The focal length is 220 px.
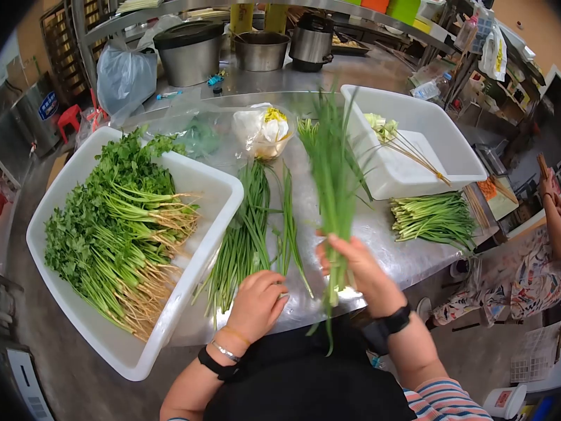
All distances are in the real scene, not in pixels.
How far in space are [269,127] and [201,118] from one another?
0.637ft

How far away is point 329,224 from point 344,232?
2.9 cm

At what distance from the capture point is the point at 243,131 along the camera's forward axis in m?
0.50

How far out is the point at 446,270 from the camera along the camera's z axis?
1.18 metres

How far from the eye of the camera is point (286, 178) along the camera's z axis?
558 mm

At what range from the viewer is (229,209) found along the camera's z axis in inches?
13.06

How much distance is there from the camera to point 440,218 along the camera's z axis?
0.50 m

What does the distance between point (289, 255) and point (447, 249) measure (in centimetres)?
48.7

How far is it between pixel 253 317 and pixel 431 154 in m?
0.84

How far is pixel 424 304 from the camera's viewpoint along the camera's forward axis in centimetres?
102.0

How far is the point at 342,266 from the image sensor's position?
13.29 inches

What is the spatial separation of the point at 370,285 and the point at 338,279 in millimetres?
56

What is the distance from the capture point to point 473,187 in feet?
2.12

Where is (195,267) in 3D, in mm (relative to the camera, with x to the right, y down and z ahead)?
(-118, 79, 277)

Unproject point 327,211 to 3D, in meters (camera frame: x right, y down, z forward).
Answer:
(0.078, 0.002, 0.351)

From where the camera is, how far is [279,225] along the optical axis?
1.617ft

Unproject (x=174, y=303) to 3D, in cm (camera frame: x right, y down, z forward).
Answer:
(-14.6, 12.6, 25.0)

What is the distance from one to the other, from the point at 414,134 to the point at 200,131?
32.17 inches
